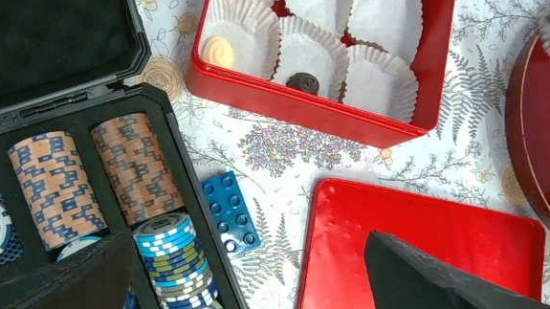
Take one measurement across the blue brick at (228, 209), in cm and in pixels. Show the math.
Actual span ~ 6.5 cm
Edge pixels: (216, 175), (245, 252)
Span in pixels = sqrt((245 - 216)**2 + (252 - 175)**2) = 82 px
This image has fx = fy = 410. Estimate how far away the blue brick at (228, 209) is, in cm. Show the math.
Distance = focal length * actual span / span in pixels = 410 * 6.5 / 82 = 32.5 cm
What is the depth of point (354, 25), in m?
0.381
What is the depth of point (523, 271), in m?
0.409
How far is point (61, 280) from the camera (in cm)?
9.5
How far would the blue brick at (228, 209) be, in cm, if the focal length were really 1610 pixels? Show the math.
Distance = focal length * actual span / span in pixels = 1610 * 6.5 / 82 = 127.6 cm
